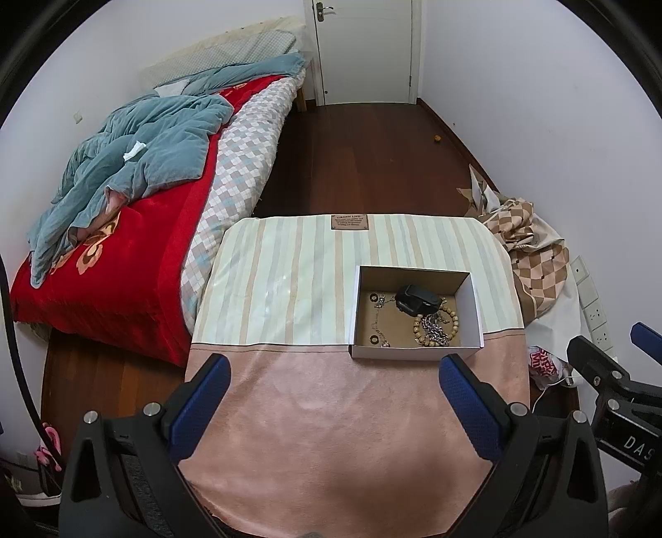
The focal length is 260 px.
In this picture, how far from the camera is the open white cardboard box near (472, 307) (centimetres)?
33.0
Could you tell me how far apart the black watch near (416, 298) and the bed near (124, 199) really are (centimetres)?
83.7
How much further away from here is the striped mat near (290, 265) than the black watch near (416, 298) (centimetres)?
10.4
